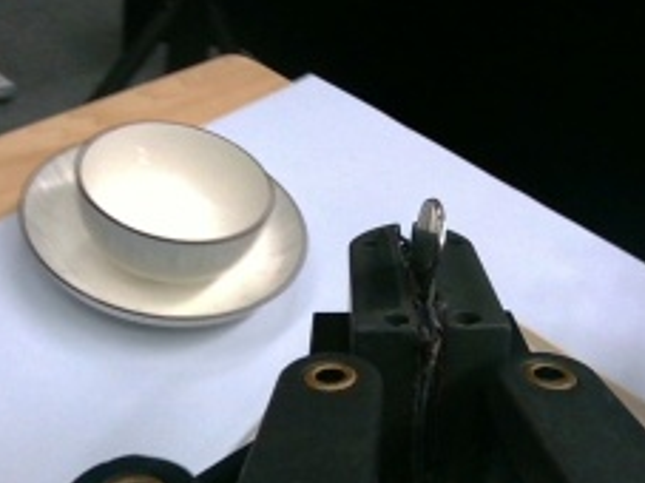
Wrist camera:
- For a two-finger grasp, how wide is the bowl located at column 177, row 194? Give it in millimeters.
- approx. 111 mm
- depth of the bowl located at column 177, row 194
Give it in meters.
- approx. 0.408 m
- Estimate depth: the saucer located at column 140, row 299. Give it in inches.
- approx. 14.3 in
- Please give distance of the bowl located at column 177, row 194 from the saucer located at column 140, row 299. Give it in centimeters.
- approx. 8.1 cm
